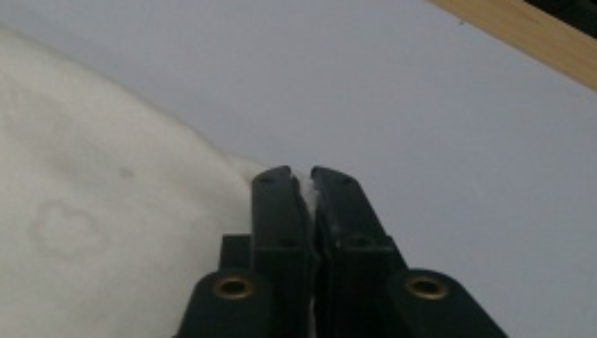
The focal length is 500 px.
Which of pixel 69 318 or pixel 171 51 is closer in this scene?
pixel 69 318

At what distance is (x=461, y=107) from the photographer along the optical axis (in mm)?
221

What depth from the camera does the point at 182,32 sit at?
0.630 feet

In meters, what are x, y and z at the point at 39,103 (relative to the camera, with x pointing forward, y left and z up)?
(0.127, 0.069, 0.018)

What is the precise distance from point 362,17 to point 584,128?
0.115 meters

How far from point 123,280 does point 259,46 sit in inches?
5.01

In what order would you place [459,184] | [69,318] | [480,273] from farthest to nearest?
[459,184], [480,273], [69,318]

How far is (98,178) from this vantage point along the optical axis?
0.116 m

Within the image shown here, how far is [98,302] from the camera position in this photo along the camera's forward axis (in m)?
0.093

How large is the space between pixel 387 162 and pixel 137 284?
0.111 meters

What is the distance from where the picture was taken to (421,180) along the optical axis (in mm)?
184

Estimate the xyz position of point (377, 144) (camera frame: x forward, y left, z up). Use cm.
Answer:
(18.8, -2.9, 0.9)

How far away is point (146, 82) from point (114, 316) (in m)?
0.100

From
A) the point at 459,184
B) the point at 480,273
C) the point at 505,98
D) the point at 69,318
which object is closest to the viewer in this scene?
the point at 69,318

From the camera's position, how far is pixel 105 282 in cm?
9.7

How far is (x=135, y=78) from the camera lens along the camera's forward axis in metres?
0.171

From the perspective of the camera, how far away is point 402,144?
0.632 ft

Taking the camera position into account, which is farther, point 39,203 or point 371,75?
point 371,75

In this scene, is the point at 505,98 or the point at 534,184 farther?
the point at 505,98

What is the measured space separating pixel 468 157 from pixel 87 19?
0.157m

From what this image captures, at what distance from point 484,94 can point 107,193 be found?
0.588 feet

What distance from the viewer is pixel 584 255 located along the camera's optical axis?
190 millimetres

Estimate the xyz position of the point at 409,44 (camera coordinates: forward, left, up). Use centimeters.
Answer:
(23.7, -5.2, 5.8)
